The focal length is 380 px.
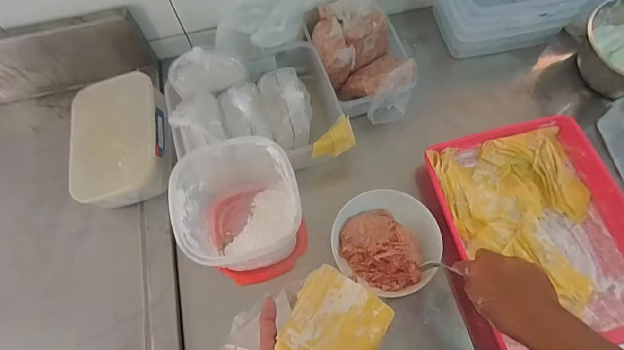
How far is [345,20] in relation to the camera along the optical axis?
71.0 cm

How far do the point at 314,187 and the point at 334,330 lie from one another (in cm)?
27.3

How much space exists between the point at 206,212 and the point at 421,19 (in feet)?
2.008

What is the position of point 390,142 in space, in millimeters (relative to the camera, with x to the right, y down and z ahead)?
(150, -62, 723)

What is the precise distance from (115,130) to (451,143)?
581 mm

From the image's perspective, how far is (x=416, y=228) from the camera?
2.028ft

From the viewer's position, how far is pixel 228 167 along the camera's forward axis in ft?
2.069

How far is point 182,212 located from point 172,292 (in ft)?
0.612

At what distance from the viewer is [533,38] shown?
29.69 inches

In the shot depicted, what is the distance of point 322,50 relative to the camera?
2.240ft

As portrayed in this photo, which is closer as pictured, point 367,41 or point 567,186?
point 567,186

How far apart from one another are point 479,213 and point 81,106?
2.365 feet

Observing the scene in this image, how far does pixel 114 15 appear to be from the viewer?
0.667 meters

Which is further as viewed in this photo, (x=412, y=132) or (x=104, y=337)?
(x=412, y=132)

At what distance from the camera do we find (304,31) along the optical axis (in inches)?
29.78

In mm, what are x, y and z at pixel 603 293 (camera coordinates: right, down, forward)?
(459, 186, 593)

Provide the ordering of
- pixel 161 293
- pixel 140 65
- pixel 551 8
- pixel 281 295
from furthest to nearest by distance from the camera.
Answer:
pixel 140 65
pixel 551 8
pixel 161 293
pixel 281 295

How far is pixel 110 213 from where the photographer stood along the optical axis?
675 millimetres

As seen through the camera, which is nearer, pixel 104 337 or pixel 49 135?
pixel 104 337

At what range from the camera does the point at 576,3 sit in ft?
2.249

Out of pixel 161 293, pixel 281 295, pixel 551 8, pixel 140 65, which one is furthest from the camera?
pixel 140 65

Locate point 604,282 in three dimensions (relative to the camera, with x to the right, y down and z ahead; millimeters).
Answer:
(466, 171, 600)

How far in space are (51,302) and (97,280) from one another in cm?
7.6
